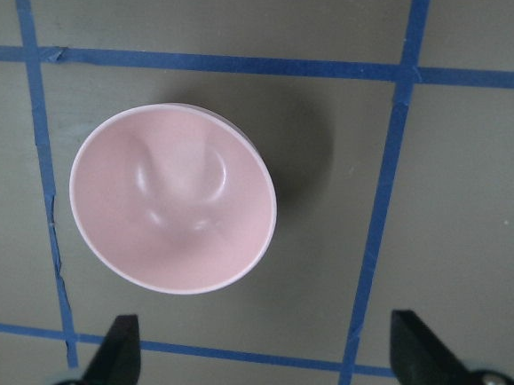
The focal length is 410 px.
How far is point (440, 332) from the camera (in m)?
0.311
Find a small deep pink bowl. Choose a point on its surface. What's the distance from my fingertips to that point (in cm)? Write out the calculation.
Where the fingertips would meet: pixel (262, 321), depth: about 16.0 cm
Small deep pink bowl: pixel (173, 203), depth: about 28.8 cm
Ahead = object depth - fingertip depth = 28.8 - 16.0 = 12.8 cm
Right of the fingertips: about -5.2 cm
Down from the fingertips: about -3.7 cm
Straight-line distance = sqrt(ahead^2 + right^2 + down^2) = sqrt(12.8^2 + (-5.2)^2 + (-3.7)^2) = 14.3 cm
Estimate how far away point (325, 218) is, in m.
0.285
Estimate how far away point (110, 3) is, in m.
0.246
